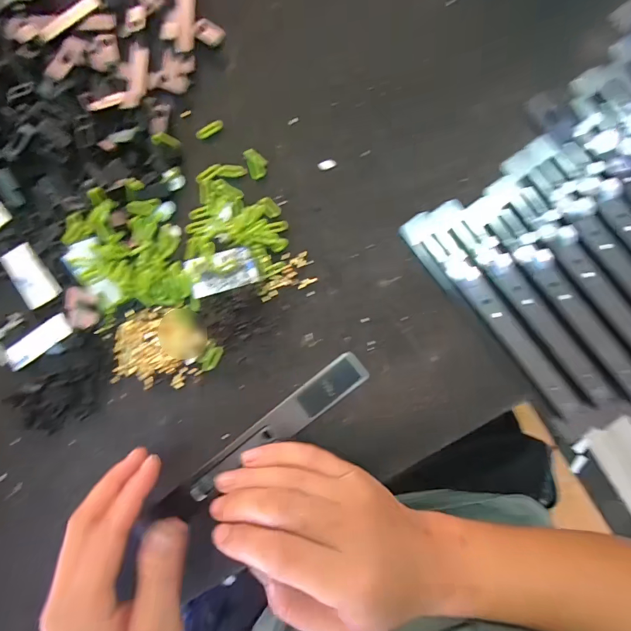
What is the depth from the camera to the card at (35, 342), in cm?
28.9
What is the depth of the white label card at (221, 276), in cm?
28.7
